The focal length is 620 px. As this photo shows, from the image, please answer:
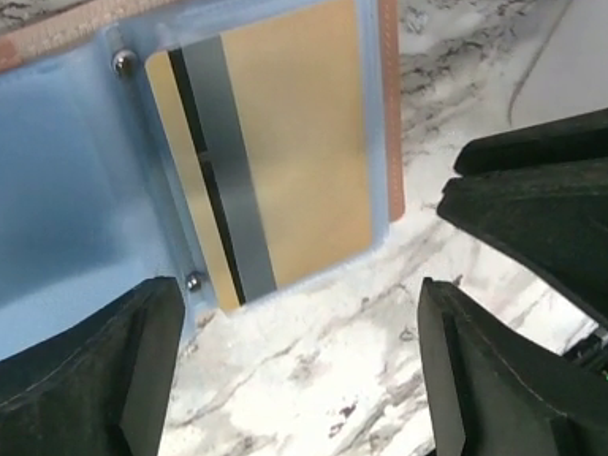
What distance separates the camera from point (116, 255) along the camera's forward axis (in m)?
0.16

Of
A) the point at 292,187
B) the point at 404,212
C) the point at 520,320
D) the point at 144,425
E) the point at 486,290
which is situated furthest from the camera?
the point at 520,320

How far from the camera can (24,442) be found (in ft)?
0.25

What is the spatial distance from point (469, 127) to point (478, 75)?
0.02m

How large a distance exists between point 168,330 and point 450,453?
2.62 inches

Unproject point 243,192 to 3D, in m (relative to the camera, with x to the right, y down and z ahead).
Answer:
(-0.016, -0.010, 0.167)

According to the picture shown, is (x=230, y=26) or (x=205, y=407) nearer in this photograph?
(x=230, y=26)

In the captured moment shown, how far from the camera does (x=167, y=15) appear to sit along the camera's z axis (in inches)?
5.50

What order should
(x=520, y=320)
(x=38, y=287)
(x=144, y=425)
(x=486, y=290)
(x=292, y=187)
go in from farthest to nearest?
(x=520, y=320) > (x=486, y=290) > (x=292, y=187) > (x=38, y=287) > (x=144, y=425)

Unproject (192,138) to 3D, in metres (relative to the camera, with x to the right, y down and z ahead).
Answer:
(-0.027, -0.022, 0.151)

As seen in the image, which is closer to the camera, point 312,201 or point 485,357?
point 485,357

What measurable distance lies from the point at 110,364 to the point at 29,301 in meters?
0.06

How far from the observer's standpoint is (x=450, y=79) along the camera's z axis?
0.716 ft

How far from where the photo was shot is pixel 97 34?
0.14 meters

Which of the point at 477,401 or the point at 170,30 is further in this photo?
the point at 170,30

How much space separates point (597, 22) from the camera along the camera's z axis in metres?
0.23

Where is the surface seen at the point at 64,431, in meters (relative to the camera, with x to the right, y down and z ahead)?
(-0.033, 0.028, 0.088)

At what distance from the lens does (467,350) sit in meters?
0.11

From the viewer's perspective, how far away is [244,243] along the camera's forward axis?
177 mm

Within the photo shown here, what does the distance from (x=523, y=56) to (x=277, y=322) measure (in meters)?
0.14

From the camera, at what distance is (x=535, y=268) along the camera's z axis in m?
0.16

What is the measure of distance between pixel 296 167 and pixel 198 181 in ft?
0.09

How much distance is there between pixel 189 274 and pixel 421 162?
101mm
